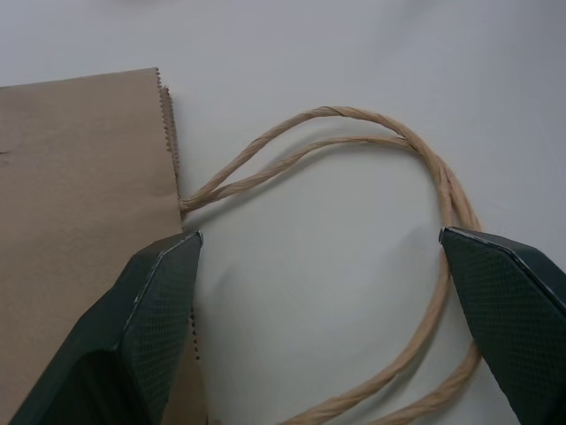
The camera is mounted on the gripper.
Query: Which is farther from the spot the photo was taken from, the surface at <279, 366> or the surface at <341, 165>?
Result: surface at <341, 165>
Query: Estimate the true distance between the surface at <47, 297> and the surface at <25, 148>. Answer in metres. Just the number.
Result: 0.056
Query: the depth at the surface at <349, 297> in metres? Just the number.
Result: 0.108
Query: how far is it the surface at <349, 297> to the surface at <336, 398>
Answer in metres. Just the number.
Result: 0.030
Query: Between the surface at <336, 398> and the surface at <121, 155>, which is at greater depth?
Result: surface at <121, 155>
